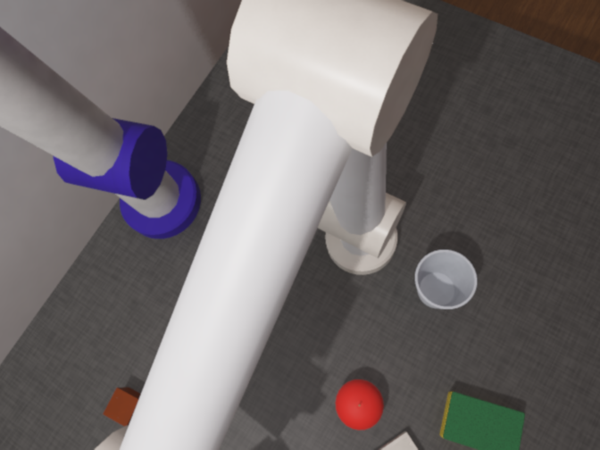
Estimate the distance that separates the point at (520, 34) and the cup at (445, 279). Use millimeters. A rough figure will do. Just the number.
469
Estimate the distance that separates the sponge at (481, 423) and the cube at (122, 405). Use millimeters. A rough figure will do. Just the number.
515
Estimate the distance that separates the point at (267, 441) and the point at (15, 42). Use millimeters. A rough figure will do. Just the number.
607
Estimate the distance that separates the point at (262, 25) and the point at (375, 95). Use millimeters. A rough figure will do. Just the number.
73
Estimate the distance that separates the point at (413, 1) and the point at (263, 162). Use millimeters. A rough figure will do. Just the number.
799
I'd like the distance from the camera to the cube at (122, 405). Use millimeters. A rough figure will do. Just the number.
750
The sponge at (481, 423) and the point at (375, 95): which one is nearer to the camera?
point at (375, 95)
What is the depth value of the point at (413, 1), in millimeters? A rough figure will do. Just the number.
948
